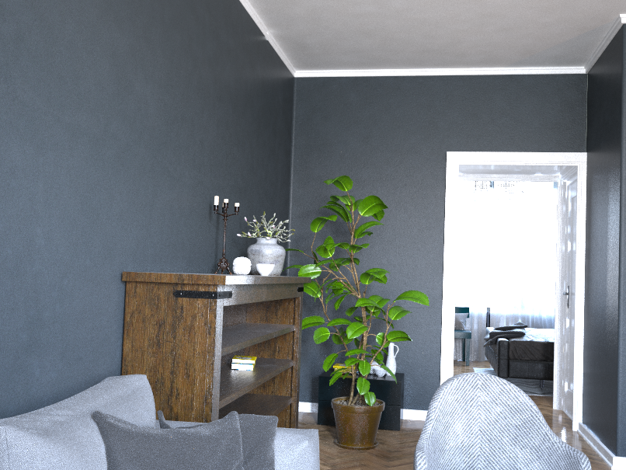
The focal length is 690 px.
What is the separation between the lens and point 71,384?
8.36 feet

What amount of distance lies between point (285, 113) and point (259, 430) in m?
3.87

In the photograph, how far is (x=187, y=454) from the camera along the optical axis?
2047 mm

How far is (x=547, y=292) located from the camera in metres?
9.96

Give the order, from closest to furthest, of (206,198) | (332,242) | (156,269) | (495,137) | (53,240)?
(53,240) → (156,269) → (206,198) → (332,242) → (495,137)

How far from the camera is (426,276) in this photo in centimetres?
586

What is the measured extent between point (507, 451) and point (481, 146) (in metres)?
3.60

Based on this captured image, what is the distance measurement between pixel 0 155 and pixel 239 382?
73.3 inches

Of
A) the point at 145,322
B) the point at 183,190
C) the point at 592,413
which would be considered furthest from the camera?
the point at 592,413

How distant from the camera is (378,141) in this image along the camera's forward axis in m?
6.02

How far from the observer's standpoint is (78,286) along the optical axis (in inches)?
102

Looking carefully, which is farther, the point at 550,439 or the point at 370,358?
the point at 370,358

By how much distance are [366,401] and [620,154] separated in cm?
238

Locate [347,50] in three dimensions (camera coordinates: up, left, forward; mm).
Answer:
(1486, -278, 5548)

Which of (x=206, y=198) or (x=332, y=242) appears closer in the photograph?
(x=206, y=198)

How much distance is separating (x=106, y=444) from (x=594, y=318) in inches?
166

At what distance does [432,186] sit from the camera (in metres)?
5.90

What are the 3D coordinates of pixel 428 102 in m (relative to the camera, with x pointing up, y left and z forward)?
(1.15, -1.00, 5.96)

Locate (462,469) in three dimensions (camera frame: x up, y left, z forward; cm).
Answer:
(-92, -59, 269)

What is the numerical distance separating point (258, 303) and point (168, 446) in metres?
2.66

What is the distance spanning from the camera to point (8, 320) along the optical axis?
217 centimetres

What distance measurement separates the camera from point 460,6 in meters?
4.57
